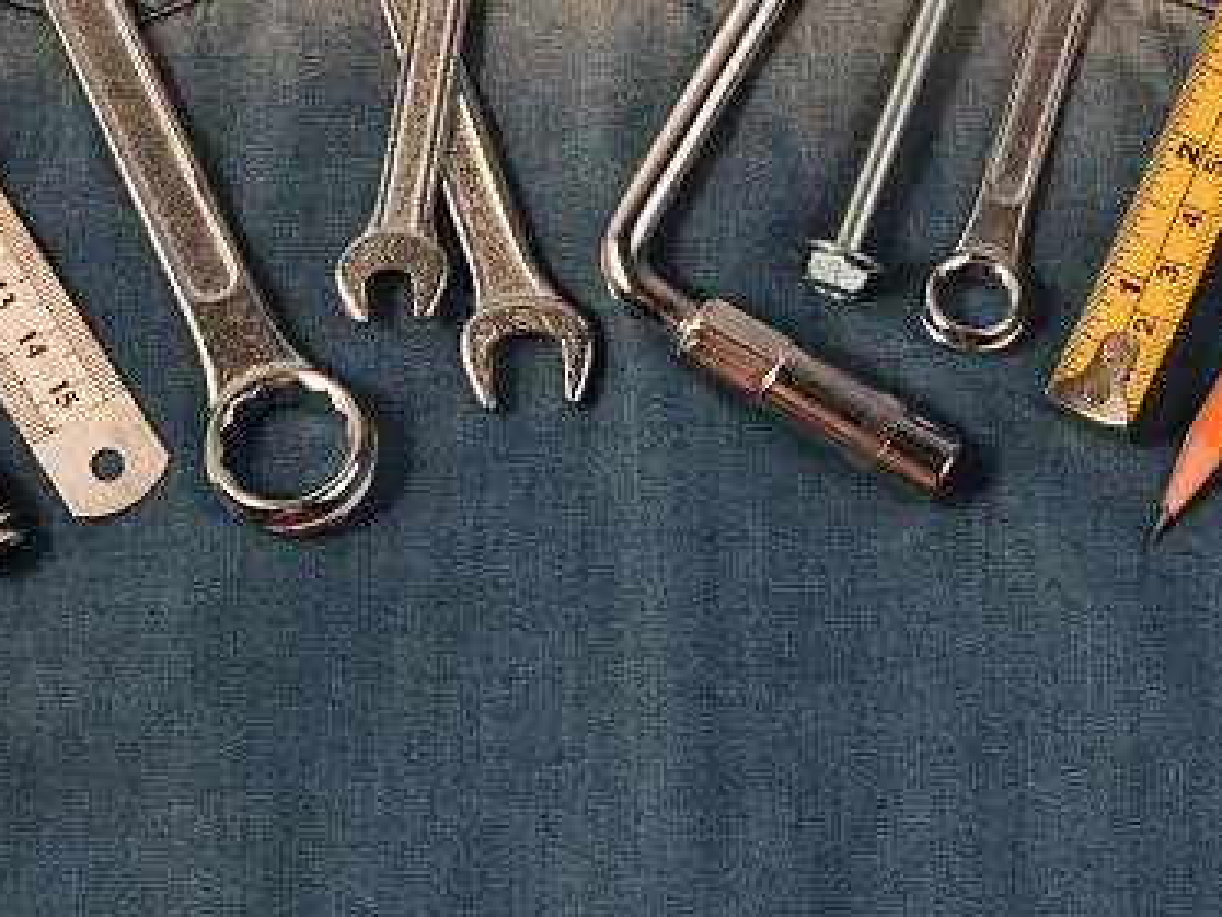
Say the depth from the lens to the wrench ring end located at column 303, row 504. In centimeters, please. 49.4 cm.
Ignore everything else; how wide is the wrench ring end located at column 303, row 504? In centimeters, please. 2.9 cm.
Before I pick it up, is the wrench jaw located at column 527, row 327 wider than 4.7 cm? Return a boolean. False
